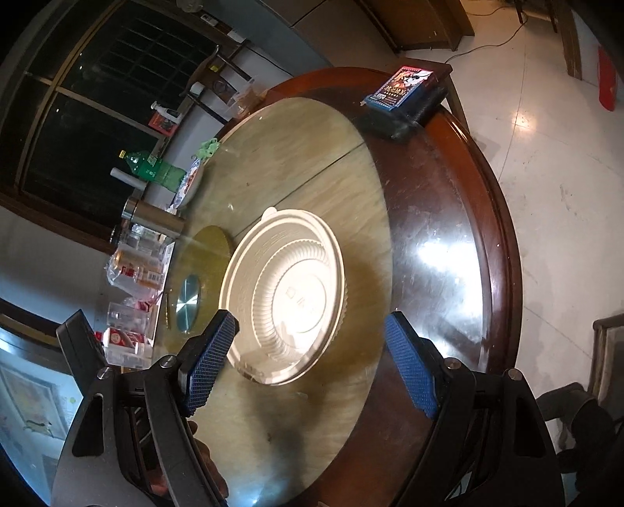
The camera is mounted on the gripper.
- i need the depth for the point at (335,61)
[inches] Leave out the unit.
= 41.6
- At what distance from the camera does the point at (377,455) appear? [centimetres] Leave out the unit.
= 15.4
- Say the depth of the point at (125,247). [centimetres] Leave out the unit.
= 55.9
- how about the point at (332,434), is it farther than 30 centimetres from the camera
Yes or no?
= No.
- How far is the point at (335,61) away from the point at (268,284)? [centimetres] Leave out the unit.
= 141.9
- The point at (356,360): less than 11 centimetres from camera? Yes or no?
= No.
